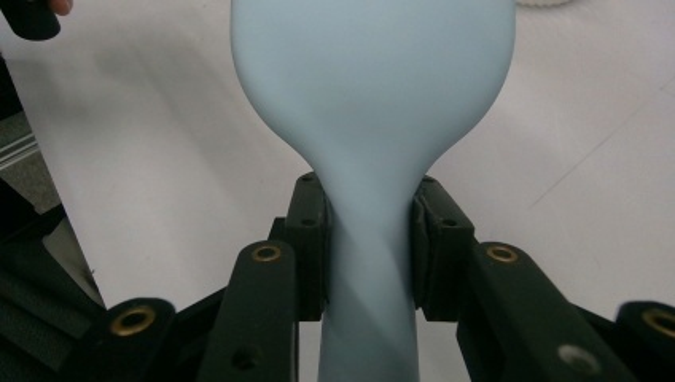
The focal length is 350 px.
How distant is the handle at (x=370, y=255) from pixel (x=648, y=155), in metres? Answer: It comes to 0.212 meters.
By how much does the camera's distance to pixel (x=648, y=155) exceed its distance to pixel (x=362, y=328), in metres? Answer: 0.115 meters behind.
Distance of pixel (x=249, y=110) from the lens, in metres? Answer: Looks like 0.236 meters.
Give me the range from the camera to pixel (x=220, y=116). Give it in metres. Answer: About 0.235 meters.
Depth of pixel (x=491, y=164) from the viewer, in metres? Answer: Maybe 0.205 meters.
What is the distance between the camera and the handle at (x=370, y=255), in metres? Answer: Roughly 0.087 meters from the viewpoint.
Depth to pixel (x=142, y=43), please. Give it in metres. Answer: Roughly 0.277 meters from the viewpoint.
